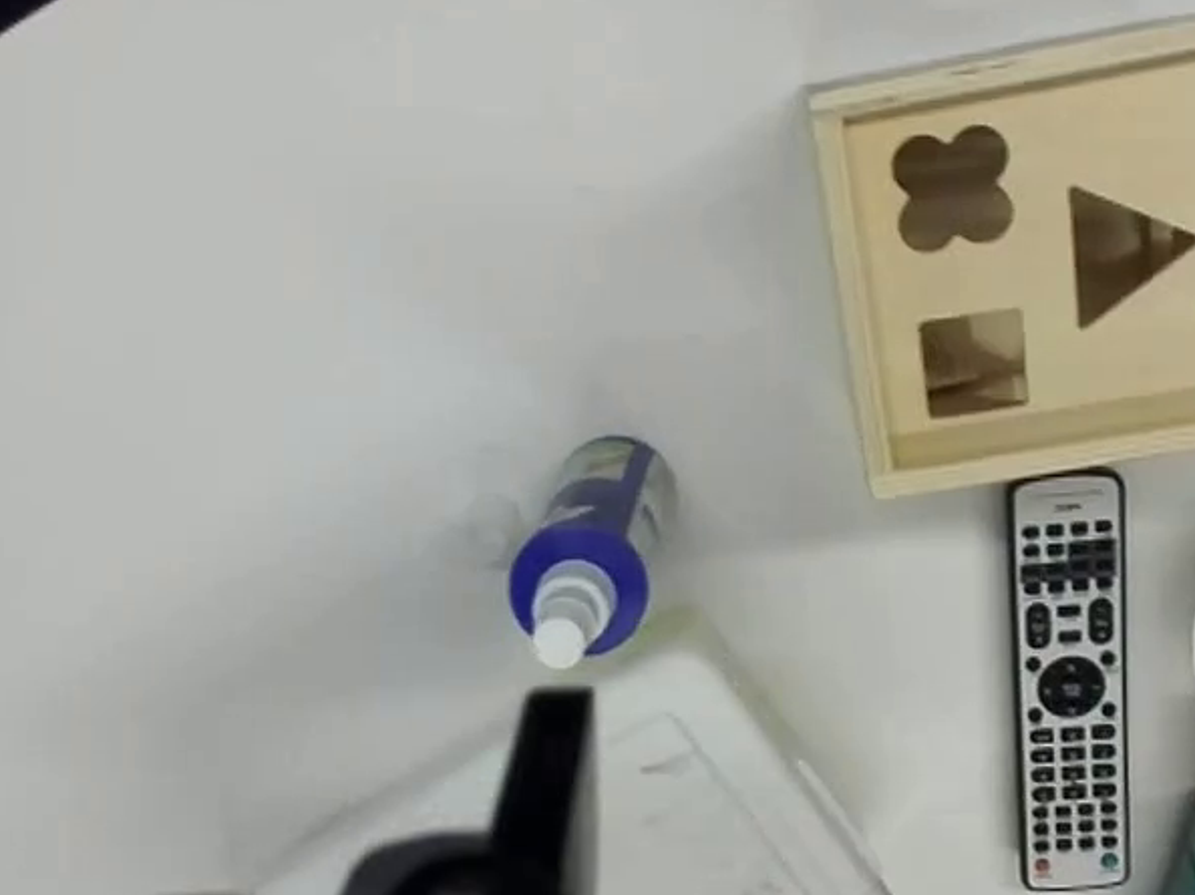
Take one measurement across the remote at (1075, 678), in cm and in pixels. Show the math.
True size ≈ 4.6 cm
Edge pixels: (1016, 679), (1121, 678)
Size in the image = √((1121 - 1016)² + (679 - 678)²) = 105 px
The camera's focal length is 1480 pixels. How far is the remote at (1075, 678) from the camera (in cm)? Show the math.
Distance from the camera = focal length · true size / size in the image = 1480 · 4.6 / 105 = 64.8 cm
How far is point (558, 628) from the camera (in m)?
0.497
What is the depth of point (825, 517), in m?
0.667
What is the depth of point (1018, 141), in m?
0.479
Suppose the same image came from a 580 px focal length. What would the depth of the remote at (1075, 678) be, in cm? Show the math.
Distance from the camera = focal length · true size / size in the image = 580 · 4.6 / 105 = 25.4 cm
